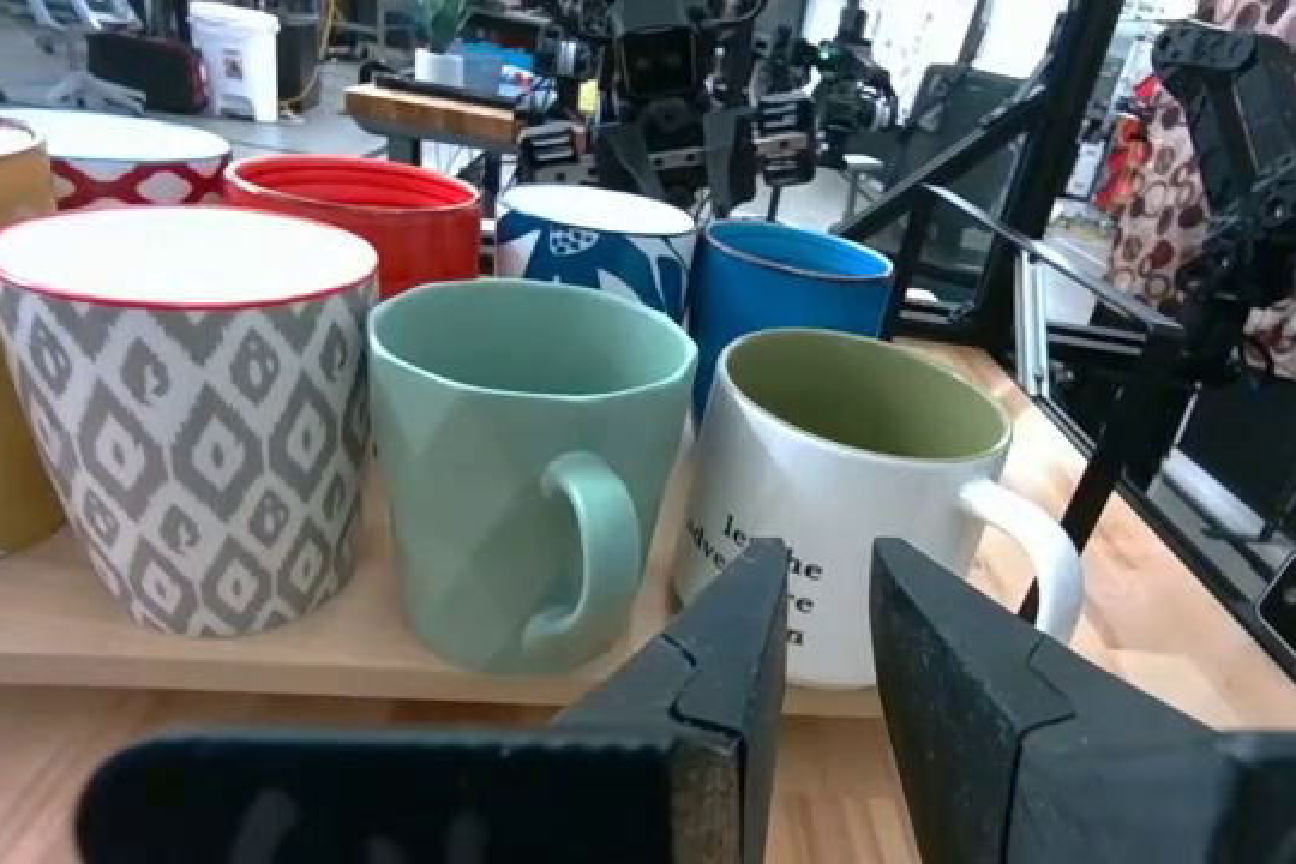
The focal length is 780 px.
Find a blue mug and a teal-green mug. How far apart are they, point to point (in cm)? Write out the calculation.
Blue mug: pixel (582, 236), depth ≈ 29.4 cm
Teal-green mug: pixel (529, 370), depth ≈ 25.8 cm
Difference in the image plane ≈ 5.5 cm
Depth difference = 29.4 − 25.8 = 3.6 cm
Total distance = √(difference in the image plane² + depth difference²) = √(5.5² + 3.6²) = 6.6 cm
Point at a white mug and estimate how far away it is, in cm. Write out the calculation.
Location: (800, 457)
Edge pixels: (694, 484), (1078, 558)
Span in the image = √((1078 − 694)² + (558 − 484)²) = 391 px
Real span ≈ 11.4 cm
Depth = focal length × real span ÷ span in the image = 780 × 11.4 ÷ 391 = 22.7 cm
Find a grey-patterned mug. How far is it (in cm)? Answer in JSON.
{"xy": [181, 310], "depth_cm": 17.3}
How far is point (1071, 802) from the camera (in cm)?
5.2
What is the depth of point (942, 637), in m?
0.074
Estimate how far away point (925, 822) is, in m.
0.081
